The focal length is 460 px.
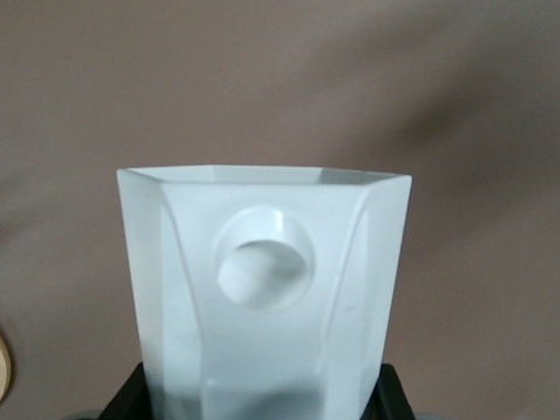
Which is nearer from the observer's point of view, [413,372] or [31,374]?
[31,374]

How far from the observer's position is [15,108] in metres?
0.48

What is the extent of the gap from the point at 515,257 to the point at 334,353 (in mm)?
549

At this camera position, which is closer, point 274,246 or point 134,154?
point 274,246

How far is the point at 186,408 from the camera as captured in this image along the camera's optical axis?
0.391ft

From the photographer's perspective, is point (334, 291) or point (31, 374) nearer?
point (334, 291)

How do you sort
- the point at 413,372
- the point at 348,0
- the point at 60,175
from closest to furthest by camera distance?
the point at 60,175 → the point at 348,0 → the point at 413,372

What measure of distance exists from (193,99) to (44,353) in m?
0.32

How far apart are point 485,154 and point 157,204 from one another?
0.55 meters

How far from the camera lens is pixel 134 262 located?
11.7 centimetres

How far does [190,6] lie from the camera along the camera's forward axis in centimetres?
49.8

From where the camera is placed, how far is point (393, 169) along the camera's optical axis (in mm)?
546

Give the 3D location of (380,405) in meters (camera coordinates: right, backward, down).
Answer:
(0.029, -0.127, 0.056)

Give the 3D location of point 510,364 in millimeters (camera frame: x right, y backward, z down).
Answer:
(309, -591, 207)

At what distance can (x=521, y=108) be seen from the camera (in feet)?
1.85

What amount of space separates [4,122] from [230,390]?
47.3 cm

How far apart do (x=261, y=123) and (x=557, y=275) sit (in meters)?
0.44

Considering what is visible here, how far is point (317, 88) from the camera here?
52.5cm

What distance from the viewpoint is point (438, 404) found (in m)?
0.58

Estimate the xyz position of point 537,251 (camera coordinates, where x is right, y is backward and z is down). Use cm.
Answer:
(33.8, -58.4, 5.5)

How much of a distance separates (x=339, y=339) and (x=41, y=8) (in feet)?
1.65

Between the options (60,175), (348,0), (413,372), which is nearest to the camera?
(60,175)

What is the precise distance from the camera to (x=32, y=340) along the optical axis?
496 millimetres
